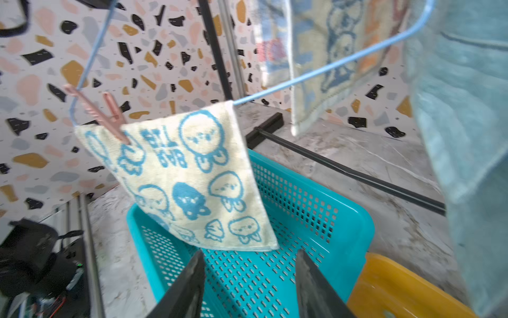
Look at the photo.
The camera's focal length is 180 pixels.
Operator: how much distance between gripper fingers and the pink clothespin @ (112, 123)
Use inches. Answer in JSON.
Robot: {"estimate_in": 8.6}
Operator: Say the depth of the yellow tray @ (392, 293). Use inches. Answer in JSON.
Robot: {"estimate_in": 9.6}
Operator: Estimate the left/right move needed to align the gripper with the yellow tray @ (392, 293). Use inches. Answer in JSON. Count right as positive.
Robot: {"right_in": 7.7}
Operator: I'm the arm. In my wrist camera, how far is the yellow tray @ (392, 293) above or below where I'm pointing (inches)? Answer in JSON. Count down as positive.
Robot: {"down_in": 7.0}
